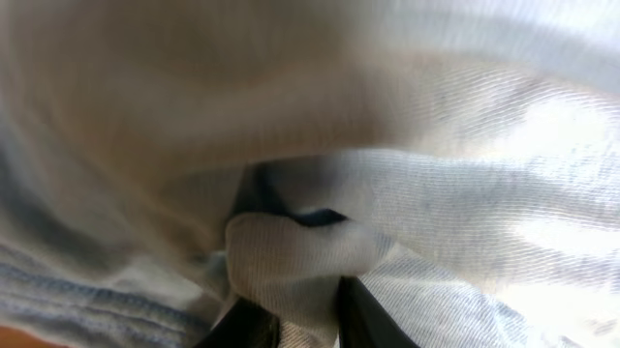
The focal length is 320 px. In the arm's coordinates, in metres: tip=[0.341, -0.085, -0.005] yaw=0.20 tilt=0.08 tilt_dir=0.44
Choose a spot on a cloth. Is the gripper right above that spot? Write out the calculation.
Cloth: at (418, 111)
Where the gripper would land: (307, 286)
Gap right in the picture: about 0.027 m
Gap up in the picture: about 0.053 m
Picture right, in the arm's axes = (cos(yaw), sin(yaw)) = (cos(0.20), sin(0.20)) = (0.980, 0.199)
Picture up, in the arm's axes = (-sin(yaw), cos(yaw)) = (-0.199, 0.980)
Move = gap right * picture right + gap up * picture up = 0.027 * (0.980, 0.199) + 0.053 * (-0.199, 0.980) = (0.016, 0.057) m
Goal = tip + move = (0.341, -0.085) + (0.016, 0.057) = (0.357, -0.028) m
Length of the move = sqrt(0.016^2 + 0.057^2) = 0.059 m
Lined up (within 0.02 m)? 0.059 >= 0.02, so no
